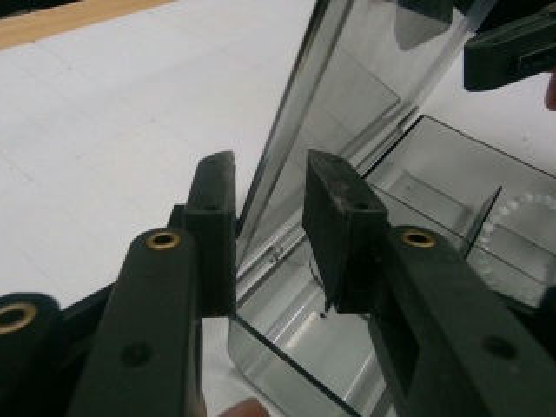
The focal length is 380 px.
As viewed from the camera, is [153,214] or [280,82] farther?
[280,82]

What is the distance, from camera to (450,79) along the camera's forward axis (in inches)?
15.00

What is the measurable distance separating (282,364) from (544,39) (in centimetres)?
19.3

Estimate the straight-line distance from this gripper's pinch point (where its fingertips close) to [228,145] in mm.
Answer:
162

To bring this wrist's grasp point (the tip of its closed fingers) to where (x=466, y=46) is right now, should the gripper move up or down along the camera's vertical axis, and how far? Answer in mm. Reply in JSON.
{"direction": "up", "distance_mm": 74}

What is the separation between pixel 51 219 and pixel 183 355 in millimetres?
181

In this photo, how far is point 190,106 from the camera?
28.4 cm

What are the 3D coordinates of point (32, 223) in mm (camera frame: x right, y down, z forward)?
(-131, 8, 191)

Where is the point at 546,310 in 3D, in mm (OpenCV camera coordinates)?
(45, 17, 66)

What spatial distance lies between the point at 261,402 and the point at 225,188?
107mm

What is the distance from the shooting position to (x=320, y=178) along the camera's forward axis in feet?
0.322

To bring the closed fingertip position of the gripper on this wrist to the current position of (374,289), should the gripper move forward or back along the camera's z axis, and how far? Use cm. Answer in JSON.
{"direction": "back", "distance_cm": 2.3}

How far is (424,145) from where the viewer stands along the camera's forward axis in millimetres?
247

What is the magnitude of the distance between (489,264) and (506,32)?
0.118 meters

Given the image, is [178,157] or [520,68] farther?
[178,157]

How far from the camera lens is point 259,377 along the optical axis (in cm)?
14.8

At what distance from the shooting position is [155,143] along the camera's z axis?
0.250 meters

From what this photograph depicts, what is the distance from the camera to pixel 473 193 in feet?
0.821

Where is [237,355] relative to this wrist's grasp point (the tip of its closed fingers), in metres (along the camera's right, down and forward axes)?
(-0.013, 0.063, 0.040)

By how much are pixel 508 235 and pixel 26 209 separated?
11.26 inches

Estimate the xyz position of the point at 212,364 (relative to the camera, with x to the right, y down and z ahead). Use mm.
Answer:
(-28, 67, 161)

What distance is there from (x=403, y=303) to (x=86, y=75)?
0.308 meters

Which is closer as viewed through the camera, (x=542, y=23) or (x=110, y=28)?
(x=542, y=23)

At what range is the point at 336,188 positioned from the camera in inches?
3.60

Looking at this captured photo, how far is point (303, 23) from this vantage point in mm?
424

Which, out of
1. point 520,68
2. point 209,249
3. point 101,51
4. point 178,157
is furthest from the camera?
point 101,51

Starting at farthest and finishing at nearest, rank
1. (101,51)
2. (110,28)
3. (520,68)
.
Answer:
(110,28), (101,51), (520,68)
